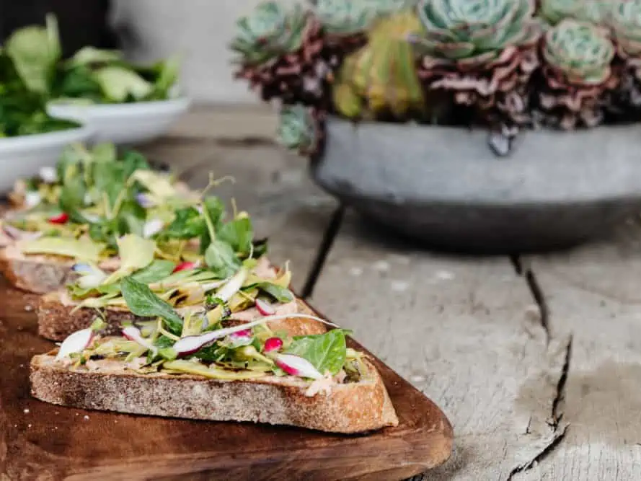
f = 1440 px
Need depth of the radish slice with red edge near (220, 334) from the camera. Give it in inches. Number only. 23.7
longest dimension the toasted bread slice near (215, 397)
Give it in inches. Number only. 5.9
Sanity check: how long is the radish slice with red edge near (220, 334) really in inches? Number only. 2.7
